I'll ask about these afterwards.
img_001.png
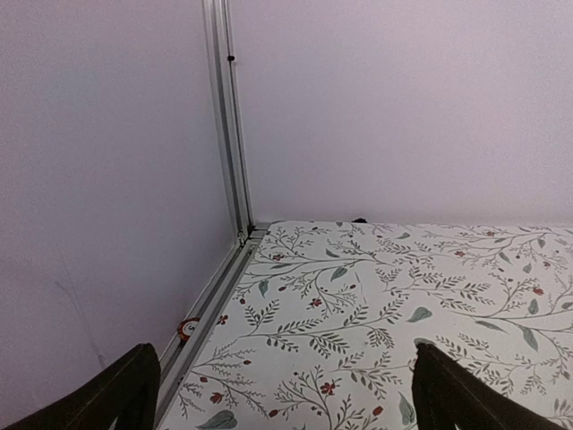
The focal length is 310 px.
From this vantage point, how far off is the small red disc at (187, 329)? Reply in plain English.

Depth: 13.3 inches.

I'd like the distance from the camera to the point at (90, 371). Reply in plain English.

Roughly 8.3 inches.

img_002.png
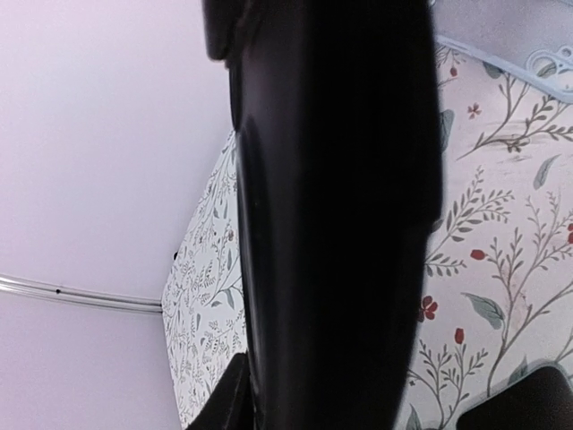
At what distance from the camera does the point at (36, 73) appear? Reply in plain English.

About 13.5 inches from the camera.

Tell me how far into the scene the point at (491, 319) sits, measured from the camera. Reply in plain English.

I'd estimate 5.4 inches.

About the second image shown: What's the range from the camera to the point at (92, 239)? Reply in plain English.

That's 22.7 inches.

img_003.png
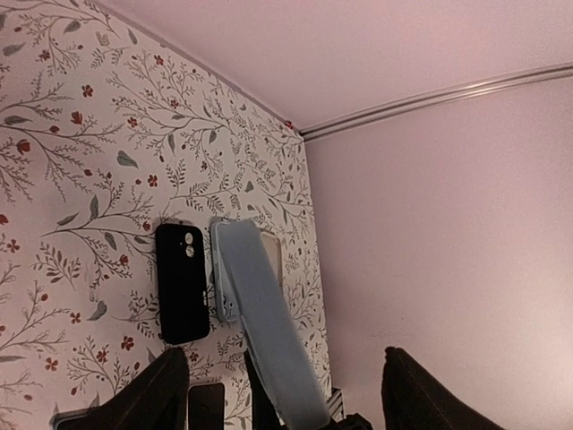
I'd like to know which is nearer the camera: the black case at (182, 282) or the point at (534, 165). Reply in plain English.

Closer: the black case at (182, 282)

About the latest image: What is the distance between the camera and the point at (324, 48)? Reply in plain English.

The camera is 20.3 inches from the point at (324, 48).

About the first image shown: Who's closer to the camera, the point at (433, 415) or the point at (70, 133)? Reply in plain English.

It looks like the point at (433, 415) is nearer.

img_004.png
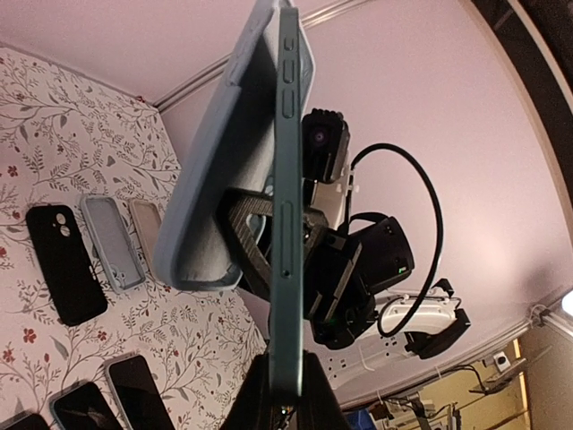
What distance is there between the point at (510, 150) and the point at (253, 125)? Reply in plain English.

Just about 32.3 inches.

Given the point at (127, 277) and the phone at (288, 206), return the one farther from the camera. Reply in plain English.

The point at (127, 277) lies farther out.

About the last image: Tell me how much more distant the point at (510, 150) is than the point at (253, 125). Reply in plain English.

The gap is 20.4 inches.

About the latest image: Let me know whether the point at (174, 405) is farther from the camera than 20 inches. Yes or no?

No

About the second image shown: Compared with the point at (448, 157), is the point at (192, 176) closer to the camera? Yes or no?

No

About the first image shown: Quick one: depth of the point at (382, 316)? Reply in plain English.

That's 11.9 inches.

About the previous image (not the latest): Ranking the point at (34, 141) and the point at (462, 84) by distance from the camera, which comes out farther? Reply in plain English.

Farther: the point at (462, 84)

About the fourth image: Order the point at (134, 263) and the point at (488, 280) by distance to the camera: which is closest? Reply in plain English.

The point at (134, 263) is in front.

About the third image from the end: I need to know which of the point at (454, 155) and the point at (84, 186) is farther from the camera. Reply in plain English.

The point at (84, 186), I'd say.

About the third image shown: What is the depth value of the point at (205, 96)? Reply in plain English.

Maybe 19.2 inches.

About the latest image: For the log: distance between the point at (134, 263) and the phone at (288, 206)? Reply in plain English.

I'd say 17.4 inches.

